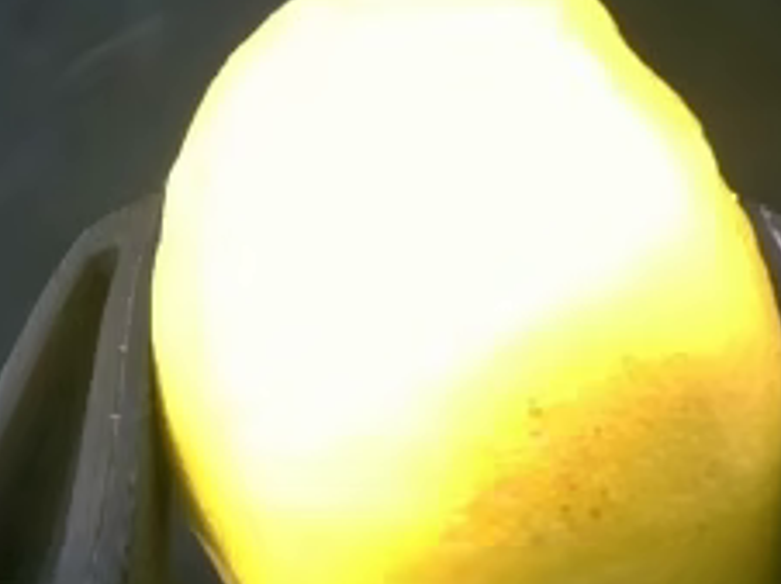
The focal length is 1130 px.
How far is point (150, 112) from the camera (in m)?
0.197
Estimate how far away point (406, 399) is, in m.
0.095
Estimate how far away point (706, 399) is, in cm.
9.9
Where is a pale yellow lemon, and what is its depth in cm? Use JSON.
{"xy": [471, 357], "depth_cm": 9.5}
